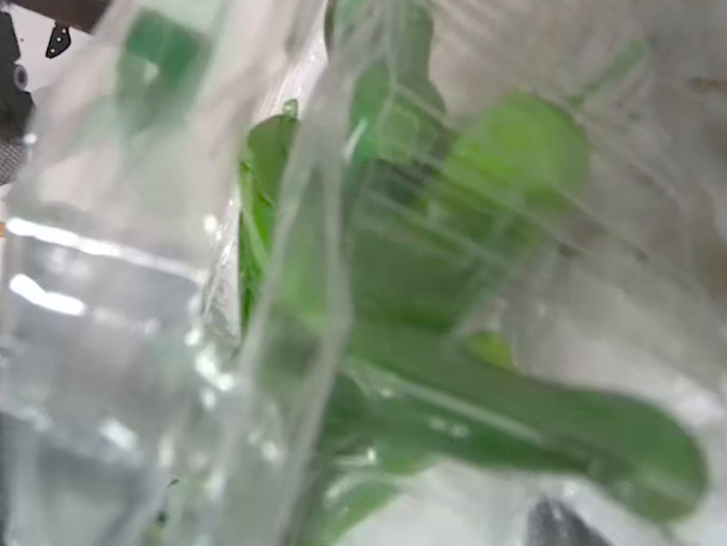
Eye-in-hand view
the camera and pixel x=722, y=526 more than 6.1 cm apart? yes
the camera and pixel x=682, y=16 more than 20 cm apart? no
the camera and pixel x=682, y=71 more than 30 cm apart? no
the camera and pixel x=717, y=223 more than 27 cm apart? no
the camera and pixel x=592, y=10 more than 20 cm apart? no
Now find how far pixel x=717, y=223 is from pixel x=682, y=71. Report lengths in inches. Estimated: 1.1 in.
